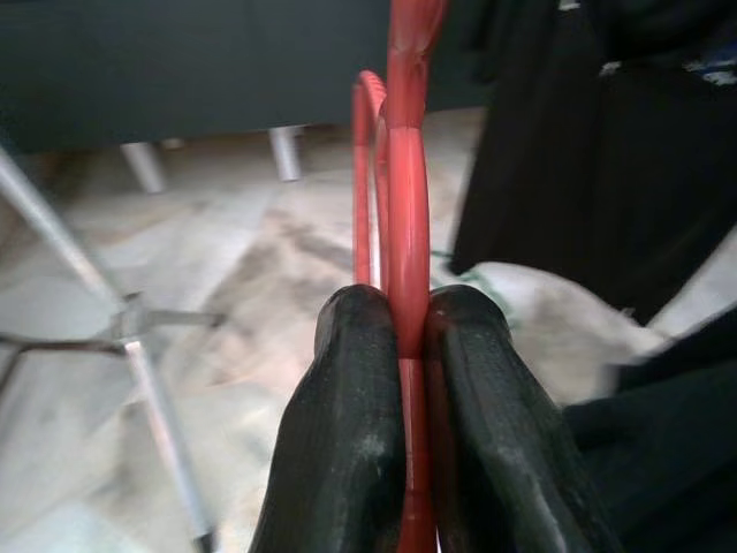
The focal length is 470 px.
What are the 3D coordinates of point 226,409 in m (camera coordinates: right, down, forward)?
(-0.267, 0.243, 0.845)

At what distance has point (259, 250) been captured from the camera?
110.4 cm

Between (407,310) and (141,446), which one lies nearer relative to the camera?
(407,310)

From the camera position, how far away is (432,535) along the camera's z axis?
0.08m

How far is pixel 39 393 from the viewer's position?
87.8 centimetres

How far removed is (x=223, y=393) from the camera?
865 mm

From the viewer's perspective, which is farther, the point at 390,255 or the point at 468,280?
the point at 468,280

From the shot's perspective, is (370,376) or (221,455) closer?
(370,376)

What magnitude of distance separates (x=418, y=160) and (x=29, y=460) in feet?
3.27

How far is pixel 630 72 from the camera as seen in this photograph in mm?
546

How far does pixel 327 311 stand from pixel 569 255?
834 mm

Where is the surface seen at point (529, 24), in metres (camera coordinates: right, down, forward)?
(0.191, -0.309, 0.573)

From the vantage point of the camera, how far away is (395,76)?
0.09 m

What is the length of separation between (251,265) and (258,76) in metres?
0.41

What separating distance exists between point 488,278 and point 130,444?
75.9 cm

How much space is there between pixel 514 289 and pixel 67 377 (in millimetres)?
909

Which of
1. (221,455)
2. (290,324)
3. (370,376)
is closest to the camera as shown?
(370,376)

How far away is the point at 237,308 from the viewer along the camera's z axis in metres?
0.99

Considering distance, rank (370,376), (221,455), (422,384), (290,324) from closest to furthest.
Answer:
1. (370,376)
2. (422,384)
3. (221,455)
4. (290,324)

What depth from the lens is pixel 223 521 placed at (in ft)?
2.36

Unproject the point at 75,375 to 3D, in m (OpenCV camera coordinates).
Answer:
(-0.578, 0.192, 0.899)

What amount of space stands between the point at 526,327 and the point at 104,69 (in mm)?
1001

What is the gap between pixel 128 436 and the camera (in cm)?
82.2
